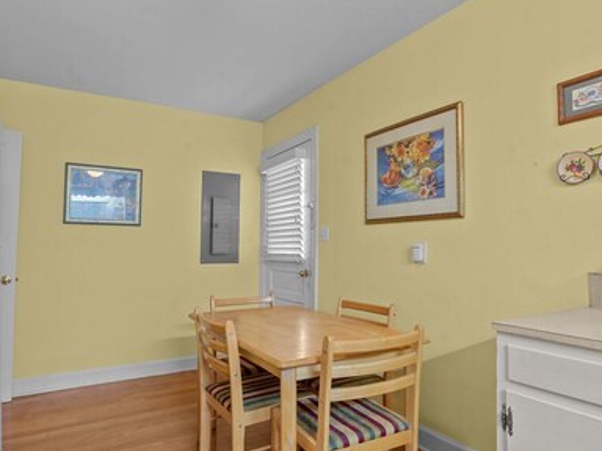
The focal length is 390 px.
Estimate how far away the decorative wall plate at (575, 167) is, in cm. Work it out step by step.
Edge pixels: (555, 168), (595, 168)
Real size ≈ 16.1 cm
Size in the image = 595 - 555 = 40 px
Distance from the camera = focal length · real size / size in the image = 390 · 16.1 / 40 = 157.0 cm
